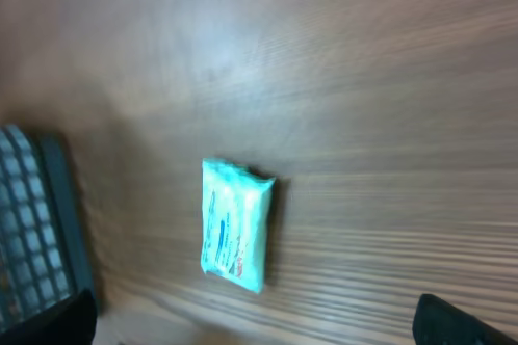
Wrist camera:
Prompt: Test item: indicate whether the green packet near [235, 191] is located left or right of the gripper.
Response: left

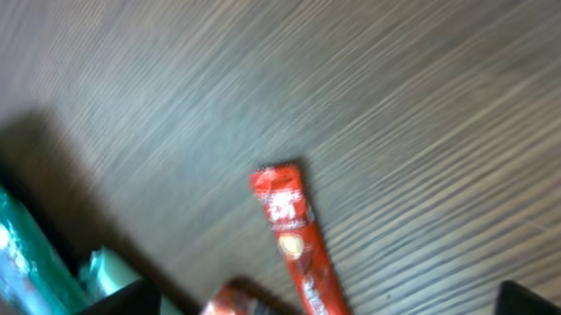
Prompt: Test item: indicate whether the green packet near [0, 237] is located left or right of the gripper.
Response: left

